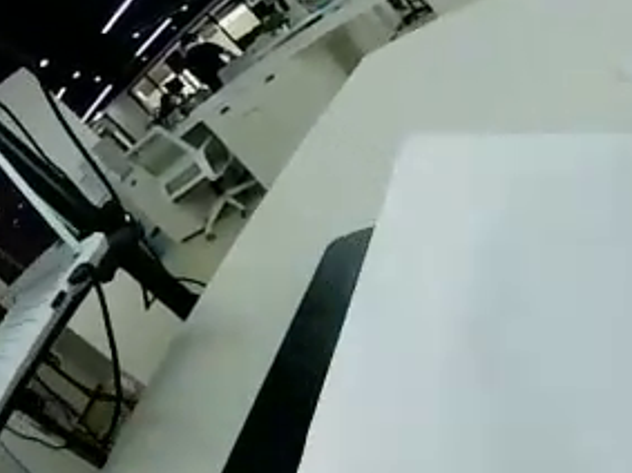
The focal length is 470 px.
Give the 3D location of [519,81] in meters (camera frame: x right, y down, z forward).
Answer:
(0.195, -0.161, 0.415)

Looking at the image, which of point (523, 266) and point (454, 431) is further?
point (523, 266)

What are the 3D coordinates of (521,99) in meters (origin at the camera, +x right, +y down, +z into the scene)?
(0.181, -0.132, 0.383)

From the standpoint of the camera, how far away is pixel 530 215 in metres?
0.251

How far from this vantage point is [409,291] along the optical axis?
264 millimetres

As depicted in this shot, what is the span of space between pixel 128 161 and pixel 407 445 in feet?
11.365

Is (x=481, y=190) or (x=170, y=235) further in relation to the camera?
(x=170, y=235)

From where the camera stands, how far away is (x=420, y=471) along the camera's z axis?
0.169 meters

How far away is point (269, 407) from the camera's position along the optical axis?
0.273 metres

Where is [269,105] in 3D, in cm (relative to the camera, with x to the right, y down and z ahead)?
(-24.0, -73.0, 253.1)

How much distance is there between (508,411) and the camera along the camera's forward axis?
6.55 inches

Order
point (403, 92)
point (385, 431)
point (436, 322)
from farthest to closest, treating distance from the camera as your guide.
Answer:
1. point (403, 92)
2. point (436, 322)
3. point (385, 431)

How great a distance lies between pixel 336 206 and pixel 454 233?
17.8 centimetres

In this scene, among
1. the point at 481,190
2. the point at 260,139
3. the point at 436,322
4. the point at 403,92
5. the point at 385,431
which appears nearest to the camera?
the point at 385,431

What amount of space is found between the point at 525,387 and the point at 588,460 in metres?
0.045

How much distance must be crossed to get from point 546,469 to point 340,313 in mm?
183

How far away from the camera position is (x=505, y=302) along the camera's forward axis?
0.697ft

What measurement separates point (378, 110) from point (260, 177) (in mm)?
2308

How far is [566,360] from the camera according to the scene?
0.167 metres

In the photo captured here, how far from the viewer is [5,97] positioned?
3.743 metres

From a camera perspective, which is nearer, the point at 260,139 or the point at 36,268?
the point at 36,268

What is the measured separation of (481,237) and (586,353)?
11.0 cm

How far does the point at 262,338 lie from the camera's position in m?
0.345
